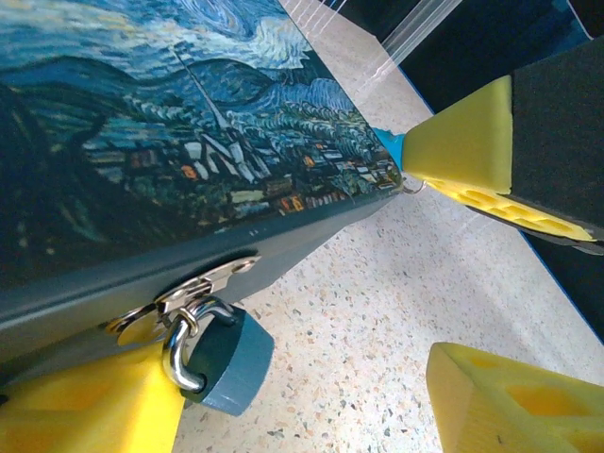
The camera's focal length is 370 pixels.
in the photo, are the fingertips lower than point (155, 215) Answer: yes
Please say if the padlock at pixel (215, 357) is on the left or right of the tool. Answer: left
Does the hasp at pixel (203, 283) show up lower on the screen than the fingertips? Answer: no
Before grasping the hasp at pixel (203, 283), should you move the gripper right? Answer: no
